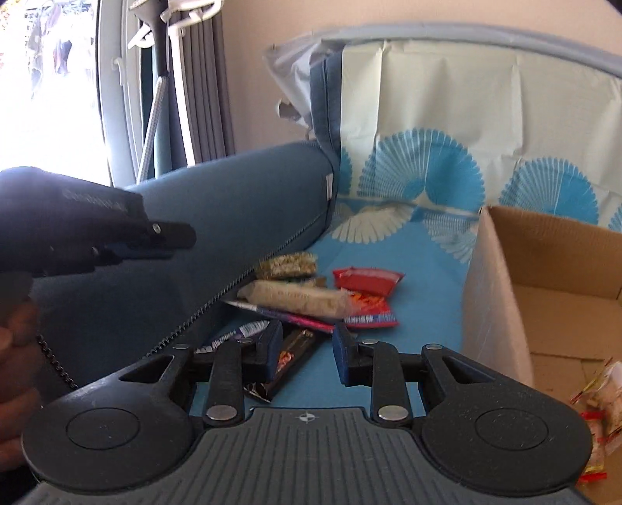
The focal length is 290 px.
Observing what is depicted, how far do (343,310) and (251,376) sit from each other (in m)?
0.209

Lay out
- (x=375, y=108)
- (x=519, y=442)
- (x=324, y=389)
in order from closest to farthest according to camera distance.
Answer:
(x=519, y=442), (x=324, y=389), (x=375, y=108)

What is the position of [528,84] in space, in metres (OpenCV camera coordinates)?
(0.454, -0.362, 0.383)

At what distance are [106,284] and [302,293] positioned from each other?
0.194 m

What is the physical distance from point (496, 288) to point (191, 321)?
289 millimetres

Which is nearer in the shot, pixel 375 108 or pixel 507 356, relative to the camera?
pixel 507 356

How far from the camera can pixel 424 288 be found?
1.239 ft

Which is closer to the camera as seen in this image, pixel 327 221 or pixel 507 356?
pixel 507 356

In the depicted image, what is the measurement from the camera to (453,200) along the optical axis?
51.5cm

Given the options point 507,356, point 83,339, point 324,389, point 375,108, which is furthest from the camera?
point 375,108

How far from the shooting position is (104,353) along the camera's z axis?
19.6 centimetres

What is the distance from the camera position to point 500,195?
1.529ft

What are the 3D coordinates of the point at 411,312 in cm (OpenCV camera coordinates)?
(12.7, 6.4, 33.6)

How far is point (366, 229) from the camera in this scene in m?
0.528

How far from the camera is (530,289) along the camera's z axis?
0.303m

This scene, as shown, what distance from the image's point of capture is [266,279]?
1.172 ft

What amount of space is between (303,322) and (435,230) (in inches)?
13.64

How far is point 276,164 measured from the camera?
47.3 centimetres

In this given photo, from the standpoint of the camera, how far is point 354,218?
1.797ft

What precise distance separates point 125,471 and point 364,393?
241 millimetres

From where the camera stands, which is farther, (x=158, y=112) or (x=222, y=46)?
(x=222, y=46)

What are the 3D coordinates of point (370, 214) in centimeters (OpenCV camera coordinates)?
(12.1, -8.9, 54.9)

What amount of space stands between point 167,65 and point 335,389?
30.65 inches
